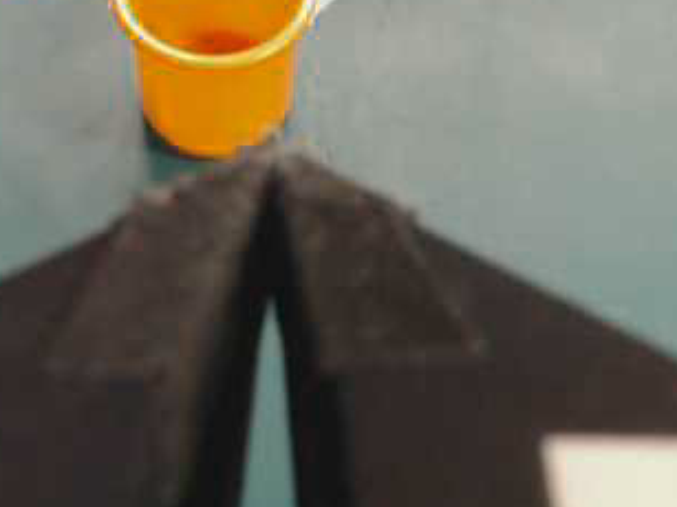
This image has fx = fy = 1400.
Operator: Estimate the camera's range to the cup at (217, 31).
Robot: 44.0 centimetres.
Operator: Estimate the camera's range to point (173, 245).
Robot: 9.2 centimetres.
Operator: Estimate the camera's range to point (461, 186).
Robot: 43.4 centimetres.
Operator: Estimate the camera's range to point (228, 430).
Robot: 10.1 centimetres.
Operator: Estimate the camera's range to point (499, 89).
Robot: 45.7 centimetres.
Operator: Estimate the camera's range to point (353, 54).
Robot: 46.1 centimetres.
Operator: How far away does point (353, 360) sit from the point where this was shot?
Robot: 7.1 centimetres.
